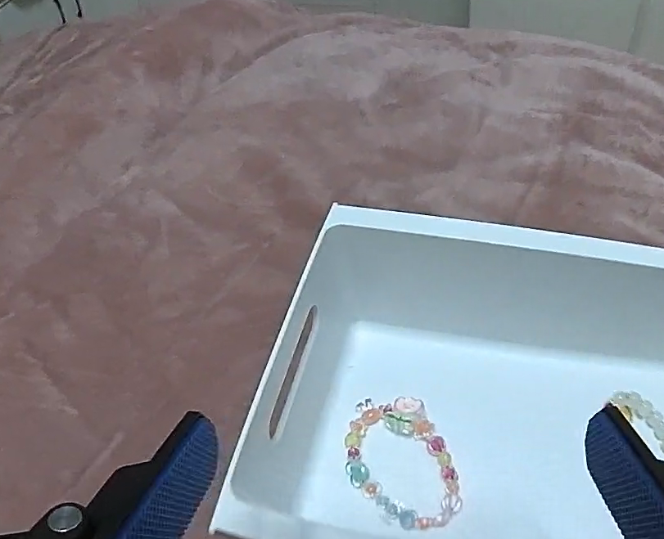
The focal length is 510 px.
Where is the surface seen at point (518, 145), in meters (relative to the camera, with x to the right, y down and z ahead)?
(0.169, -0.115, 0.430)

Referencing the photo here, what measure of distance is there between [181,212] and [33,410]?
20.5 cm

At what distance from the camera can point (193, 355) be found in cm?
34.1

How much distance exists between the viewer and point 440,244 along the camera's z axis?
0.266 m

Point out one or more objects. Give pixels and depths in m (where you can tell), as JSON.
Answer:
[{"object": "white box", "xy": [303, 339]}, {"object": "pink blanket", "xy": [147, 208], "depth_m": 0.426}, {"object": "white bead bracelet", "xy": [648, 420]}, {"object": "colourful bead bracelet", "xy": [403, 465]}]

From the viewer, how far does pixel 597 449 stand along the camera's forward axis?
0.325 feet

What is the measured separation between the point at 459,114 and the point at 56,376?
0.429 m

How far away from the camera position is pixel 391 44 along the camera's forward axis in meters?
0.594

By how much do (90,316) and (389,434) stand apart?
24.1 cm

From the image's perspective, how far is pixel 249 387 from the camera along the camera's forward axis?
32.3 centimetres

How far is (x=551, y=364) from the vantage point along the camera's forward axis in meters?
0.305

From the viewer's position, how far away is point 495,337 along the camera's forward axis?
315mm

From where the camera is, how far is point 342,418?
1.013ft

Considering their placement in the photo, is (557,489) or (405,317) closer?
(557,489)

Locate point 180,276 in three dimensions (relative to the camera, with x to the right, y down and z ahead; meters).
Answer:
(-0.119, 0.005, 0.381)

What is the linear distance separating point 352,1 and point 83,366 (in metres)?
1.497

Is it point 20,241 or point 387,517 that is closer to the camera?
point 387,517

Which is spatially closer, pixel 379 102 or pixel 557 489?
pixel 557 489
